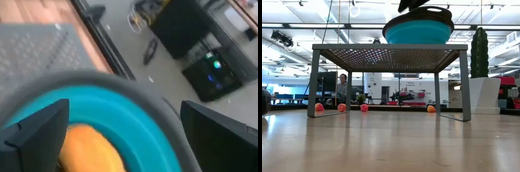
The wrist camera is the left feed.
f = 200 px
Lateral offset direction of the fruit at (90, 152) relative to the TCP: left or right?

Easy: left.

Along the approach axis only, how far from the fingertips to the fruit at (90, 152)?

Approx. 4.9 cm.

